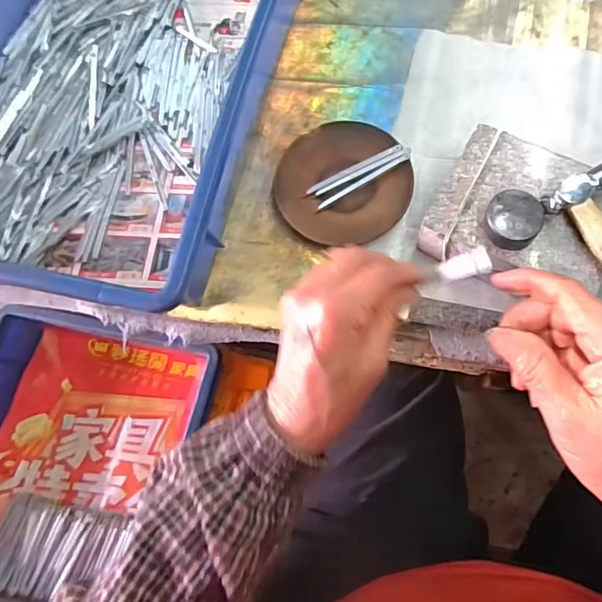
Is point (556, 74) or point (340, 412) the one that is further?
point (556, 74)

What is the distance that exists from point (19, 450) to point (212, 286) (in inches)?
17.43

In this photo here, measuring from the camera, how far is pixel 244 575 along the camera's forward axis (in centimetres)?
28.4

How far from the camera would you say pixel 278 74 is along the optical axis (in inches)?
18.02

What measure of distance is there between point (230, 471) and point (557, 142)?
14.16 inches

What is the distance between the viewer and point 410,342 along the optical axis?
393 mm

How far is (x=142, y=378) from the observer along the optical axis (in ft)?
2.336

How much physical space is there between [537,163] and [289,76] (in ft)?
0.834

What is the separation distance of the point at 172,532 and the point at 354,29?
1.442 ft

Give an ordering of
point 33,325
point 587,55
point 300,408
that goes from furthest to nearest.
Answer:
point 33,325, point 587,55, point 300,408

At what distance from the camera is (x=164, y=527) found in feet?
0.963

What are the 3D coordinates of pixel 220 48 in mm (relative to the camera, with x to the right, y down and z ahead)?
(-76, -245, 461)

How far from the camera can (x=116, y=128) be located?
0.464m

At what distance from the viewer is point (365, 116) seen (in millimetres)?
429

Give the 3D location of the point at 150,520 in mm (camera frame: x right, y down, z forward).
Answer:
(-74, 113, 298)

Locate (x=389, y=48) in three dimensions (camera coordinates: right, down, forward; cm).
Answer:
(8.8, -25.1, 44.4)

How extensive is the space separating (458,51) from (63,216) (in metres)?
0.386

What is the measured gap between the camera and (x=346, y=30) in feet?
1.496

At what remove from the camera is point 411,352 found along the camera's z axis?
1.308 feet

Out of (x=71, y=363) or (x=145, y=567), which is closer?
(x=145, y=567)

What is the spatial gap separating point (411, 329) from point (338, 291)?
13.4 centimetres

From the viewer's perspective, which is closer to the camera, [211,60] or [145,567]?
[145,567]

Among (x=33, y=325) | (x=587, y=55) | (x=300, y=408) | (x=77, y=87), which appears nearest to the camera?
(x=300, y=408)
